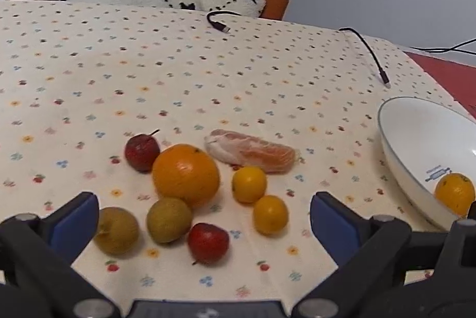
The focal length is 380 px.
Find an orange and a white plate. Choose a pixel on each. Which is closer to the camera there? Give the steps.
Orange: pixel (183, 172), depth ≈ 22.5 cm
White plate: pixel (429, 140), depth ≈ 36.4 cm
Depths: 22.5 < 36.4
Closer: orange
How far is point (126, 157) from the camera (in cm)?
25.5
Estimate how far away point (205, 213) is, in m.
0.241
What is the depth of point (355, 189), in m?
0.291
